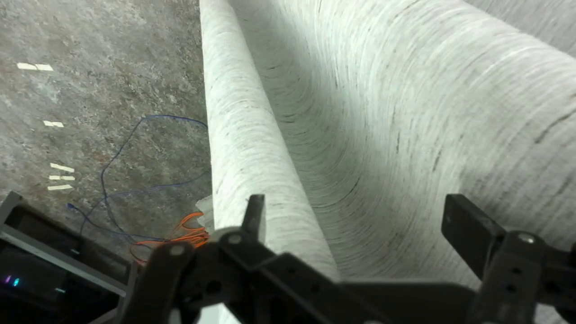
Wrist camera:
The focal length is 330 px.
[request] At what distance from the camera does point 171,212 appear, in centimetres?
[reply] approx. 187.6cm
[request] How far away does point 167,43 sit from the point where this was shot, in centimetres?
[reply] approx. 131.9cm
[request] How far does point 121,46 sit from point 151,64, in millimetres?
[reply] approx. 123mm
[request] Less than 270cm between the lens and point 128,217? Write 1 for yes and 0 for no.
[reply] 1
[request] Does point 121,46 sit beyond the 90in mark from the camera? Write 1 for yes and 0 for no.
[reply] 0
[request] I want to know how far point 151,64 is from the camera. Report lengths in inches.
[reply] approx. 53.3in
